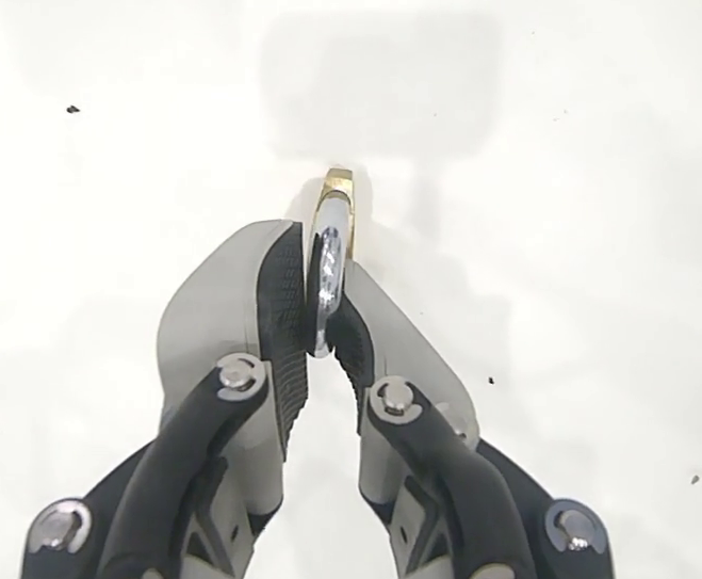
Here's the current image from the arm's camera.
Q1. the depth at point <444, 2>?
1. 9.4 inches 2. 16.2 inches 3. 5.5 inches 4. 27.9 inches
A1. 3. 5.5 inches

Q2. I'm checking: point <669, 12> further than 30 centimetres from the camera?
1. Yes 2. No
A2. 2. No

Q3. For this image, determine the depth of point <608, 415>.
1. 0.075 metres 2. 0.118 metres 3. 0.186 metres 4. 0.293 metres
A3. 3. 0.186 metres

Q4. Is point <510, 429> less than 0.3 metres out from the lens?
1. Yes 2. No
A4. 1. Yes

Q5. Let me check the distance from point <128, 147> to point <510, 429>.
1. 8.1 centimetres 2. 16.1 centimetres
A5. 2. 16.1 centimetres

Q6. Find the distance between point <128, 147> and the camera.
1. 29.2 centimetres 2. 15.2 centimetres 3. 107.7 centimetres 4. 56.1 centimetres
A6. 2. 15.2 centimetres

